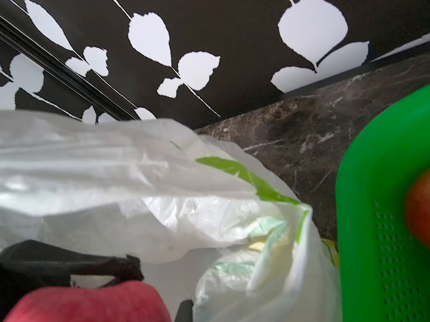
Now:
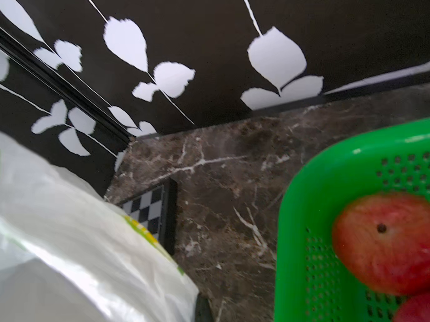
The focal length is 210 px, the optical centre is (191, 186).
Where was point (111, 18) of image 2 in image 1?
[135, 14]
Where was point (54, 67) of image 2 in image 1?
[83, 74]
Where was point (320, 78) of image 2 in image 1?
[366, 43]
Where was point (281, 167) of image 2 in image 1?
[324, 146]
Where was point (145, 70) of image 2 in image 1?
[169, 64]
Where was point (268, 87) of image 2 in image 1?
[302, 64]
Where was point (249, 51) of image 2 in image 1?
[279, 25]
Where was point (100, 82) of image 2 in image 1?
[126, 84]
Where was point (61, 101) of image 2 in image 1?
[91, 108]
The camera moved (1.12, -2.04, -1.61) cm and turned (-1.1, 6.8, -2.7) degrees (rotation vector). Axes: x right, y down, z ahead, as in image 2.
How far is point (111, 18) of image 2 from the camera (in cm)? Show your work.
Match in image 1: (135, 14)
Lens distortion: small, but non-square pixels can throw off triangulation
Depth ≈ 36.1 cm
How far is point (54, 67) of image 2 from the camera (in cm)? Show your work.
Match in image 1: (83, 74)
Lens distortion: small, but non-square pixels can throw off triangulation
Depth ≈ 54.4 cm
